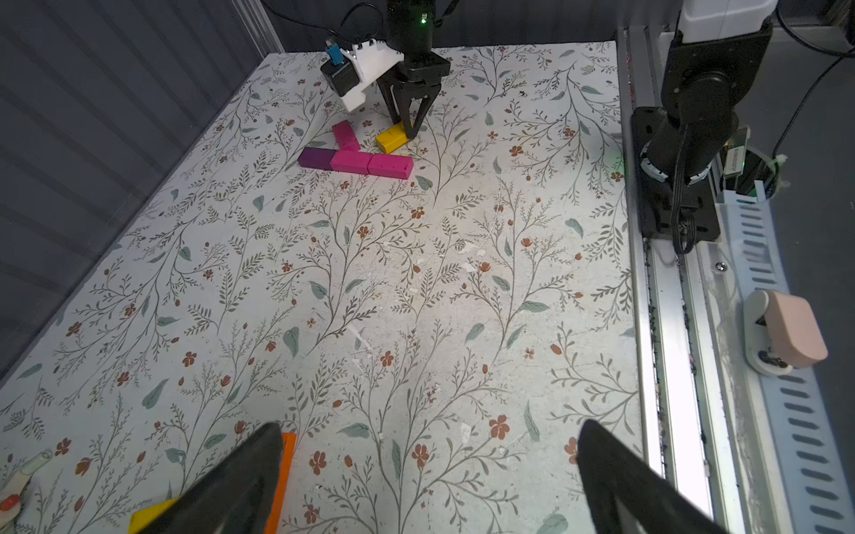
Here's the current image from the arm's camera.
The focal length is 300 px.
Query: gripper pushed 33 centimetres where it points... still short of the base rail at 670,324?
Result: no
Query: need to line the fingers up with the base rail at 670,324, which way, left or right?
Result: right
